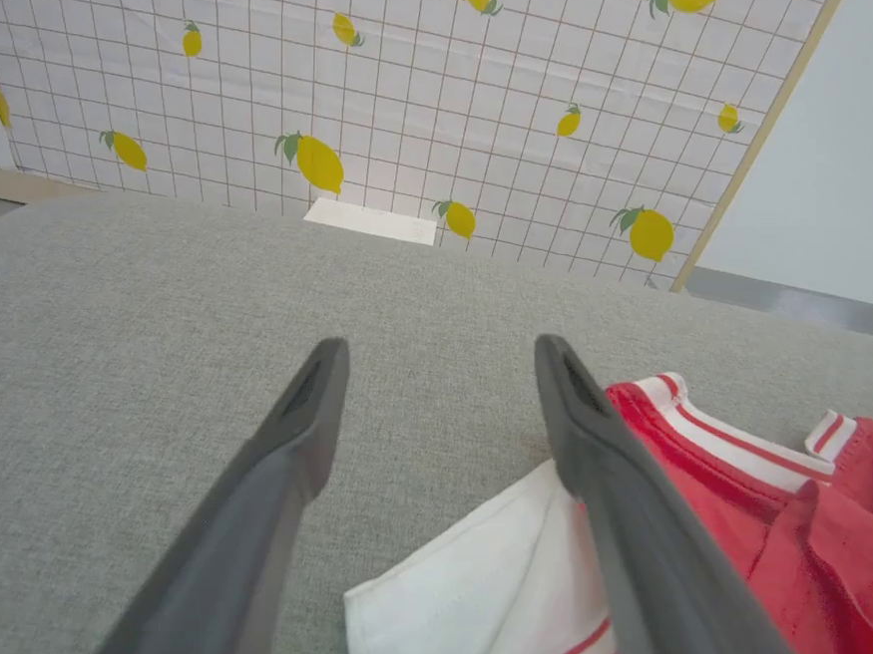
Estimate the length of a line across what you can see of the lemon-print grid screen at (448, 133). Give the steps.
Actual size ≈ 128.7 cm
Endpoints: (8, 133), (768, 133)
Size in the image = 768 − 8 = 760 px
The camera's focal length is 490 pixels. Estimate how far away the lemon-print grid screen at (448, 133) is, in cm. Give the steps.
Depth = focal length × actual size ÷ size in the image = 490 × 128.7 ÷ 760 = 83.0 cm
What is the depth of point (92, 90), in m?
0.79
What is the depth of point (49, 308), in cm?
24.3
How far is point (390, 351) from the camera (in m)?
0.25
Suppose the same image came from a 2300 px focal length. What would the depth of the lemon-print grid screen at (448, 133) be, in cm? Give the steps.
Depth = focal length × actual size ÷ size in the image = 2300 × 128.7 ÷ 760 = 389.5 cm
